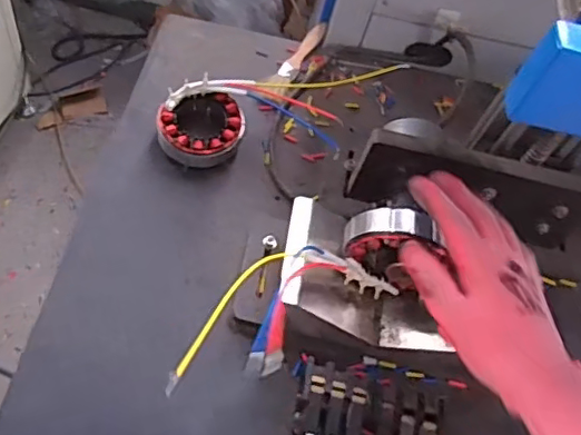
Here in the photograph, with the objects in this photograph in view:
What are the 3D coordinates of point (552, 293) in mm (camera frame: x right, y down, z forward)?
(242, 65, 646)

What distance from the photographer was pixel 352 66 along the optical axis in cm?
73.4

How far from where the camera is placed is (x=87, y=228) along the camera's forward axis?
565 millimetres

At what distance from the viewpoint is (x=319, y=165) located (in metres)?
0.656

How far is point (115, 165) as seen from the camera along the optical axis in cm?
60.1

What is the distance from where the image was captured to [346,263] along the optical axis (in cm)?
53.7

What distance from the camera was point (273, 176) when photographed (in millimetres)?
645

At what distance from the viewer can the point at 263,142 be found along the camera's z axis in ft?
2.166

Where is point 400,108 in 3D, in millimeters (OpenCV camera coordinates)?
(120, -126, 714)

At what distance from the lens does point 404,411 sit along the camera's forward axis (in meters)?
0.526

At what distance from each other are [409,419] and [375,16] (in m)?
0.421

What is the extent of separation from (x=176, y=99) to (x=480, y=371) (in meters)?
0.374

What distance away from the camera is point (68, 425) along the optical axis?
49.0 cm

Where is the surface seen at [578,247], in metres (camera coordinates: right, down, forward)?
(0.272, 0.023, 0.655)

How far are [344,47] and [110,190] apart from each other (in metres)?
0.332
